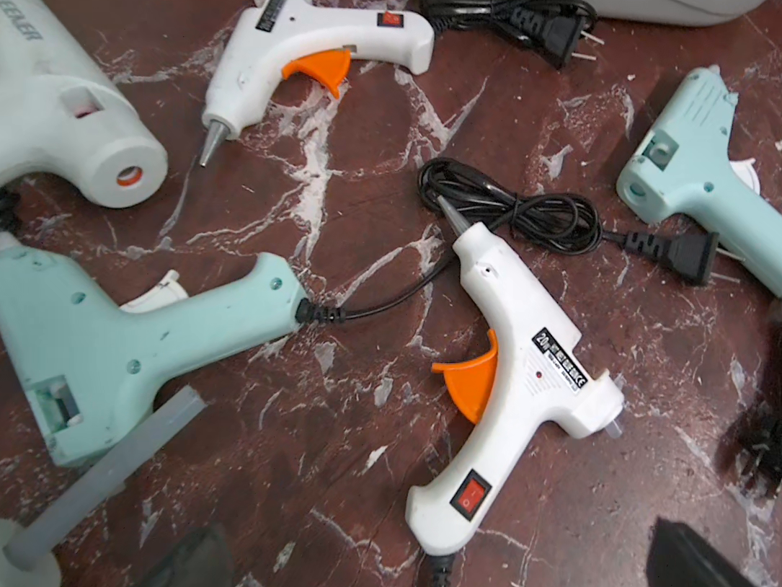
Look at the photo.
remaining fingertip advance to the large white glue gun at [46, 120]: 157 mm
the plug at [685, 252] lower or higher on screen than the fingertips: Higher
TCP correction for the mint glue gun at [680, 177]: Right by 130 mm; up by 13 mm
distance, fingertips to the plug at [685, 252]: 213 mm
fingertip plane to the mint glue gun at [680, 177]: 189 mm
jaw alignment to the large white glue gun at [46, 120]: Left by 172 mm; up by 47 mm
